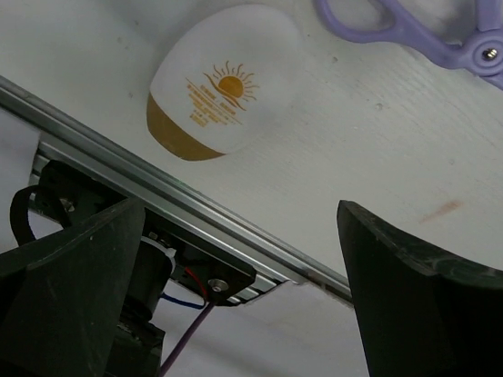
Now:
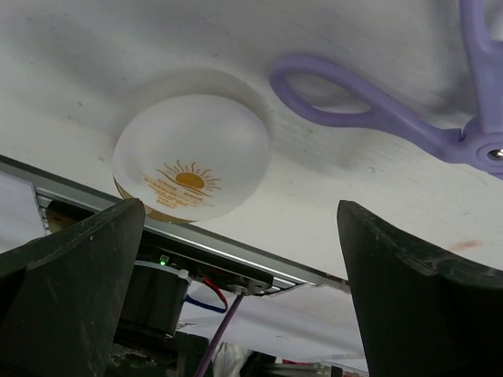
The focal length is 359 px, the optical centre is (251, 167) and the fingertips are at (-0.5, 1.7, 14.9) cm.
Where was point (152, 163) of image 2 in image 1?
[201, 66]
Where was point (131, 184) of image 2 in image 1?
[169, 97]
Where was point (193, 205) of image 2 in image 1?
[224, 122]
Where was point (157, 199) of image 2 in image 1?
[191, 113]
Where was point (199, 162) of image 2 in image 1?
[246, 64]
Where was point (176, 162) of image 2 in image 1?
[225, 63]
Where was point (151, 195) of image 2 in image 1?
[186, 109]
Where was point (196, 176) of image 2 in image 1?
[238, 81]
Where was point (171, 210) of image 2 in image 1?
[200, 129]
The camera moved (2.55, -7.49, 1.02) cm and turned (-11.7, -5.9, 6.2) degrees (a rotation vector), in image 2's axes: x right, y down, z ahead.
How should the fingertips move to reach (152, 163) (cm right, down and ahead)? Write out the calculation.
Same point in image 1: (201, 66)
Lens distortion: small
Corrected for the turn = (201, 66) rotated by (11.7, 5.9, -6.2) degrees = (220, -13)
Parallax in y = -13 - 163 = -176 px
Pixels from centre = -13 - 167 = -180 px
Depth = (focal length * move down - pixels from centre * move ahead) / parallax = (359 * (-7.49) - (-180) * 1.02) / (-176) = (-2688.91 - (-183.6)) / (-176) = -2505.31 / (-176) = 14.2 cm
Right of the camera = (x - centre x) * depth / focal length = (152 - 251) * 14.2 / 359 = -3.9 cm
Down from the camera = (y - centre y) * depth / focal length = (163 - 167) * 14.2 / 359 = -0.2 cm
From the fingertips = (right, down, depth) - fingertips = (-3.9, -0.2, 14.2) - (-0.5, 1.7, 14.9) = (-3.4, -1.9, -0.7) cm
Between the fingers? maybe
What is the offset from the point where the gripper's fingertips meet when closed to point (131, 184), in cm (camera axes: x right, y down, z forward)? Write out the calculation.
Same point in image 1: (169, 97)
Lens distortion: small
Corrected for the turn = (169, 97) rotated by (11.7, 5.9, -6.2) degrees = (192, 27)
Parallax in y = 27 - 184 = -157 px
Pixels from centre = 27 - 167 = -140 px
Depth = (focal length * move down - pixels from centre * move ahead) / parallax = (359 * (-7.49) - (-140) * 1.02) / (-157) = (-2688.91 - (-142.8)) / (-157) = -2546.11 / (-157) = 16.2 cm
Right of the camera = (x - centre x) * depth / focal length = (131 - 251) * 16.2 / 359 = -5.4 cm
Down from the camera = (y - centre y) * depth / focal length = (184 - 167) * 16.2 / 359 = 0.8 cm
From the fingertips = (right, down, depth) - fingertips = (-5.4, 0.8, 16.2) - (-0.5, 1.7, 14.9) = (-4.9, -0.9, 1.3) cm
Between the fingers? maybe
